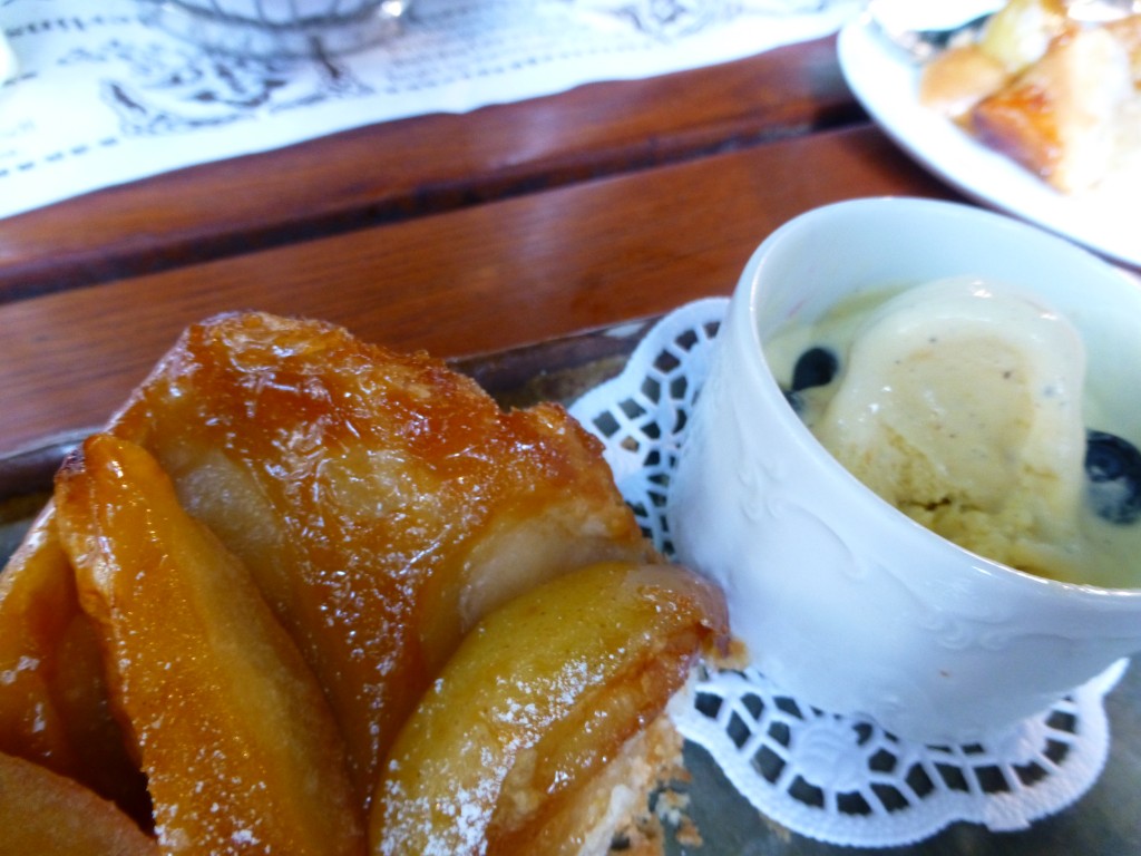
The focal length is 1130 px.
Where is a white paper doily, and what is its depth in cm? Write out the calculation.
Location: (803, 736)
Endpoints: (588, 394), (991, 827)
Apparent span = √((991 − 588)² + (827 − 394)²) = 592 px
Actual span ≈ 9.3 cm
Depth = focal length × actual span / apparent span = 1130 × 9.3 / 592 = 17.8 cm
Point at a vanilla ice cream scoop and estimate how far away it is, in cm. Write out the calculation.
Location: (966, 419)
Endpoints: (887, 300), (1072, 565)
Apparent span = √((1072 − 887)² + (565 − 300)²) = 323 px
Actual span ≈ 4.8 cm
Depth = focal length × actual span / apparent span = 1130 × 4.8 / 323 = 16.8 cm
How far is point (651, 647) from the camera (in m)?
0.143
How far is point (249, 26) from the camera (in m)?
0.265
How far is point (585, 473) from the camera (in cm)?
15.8
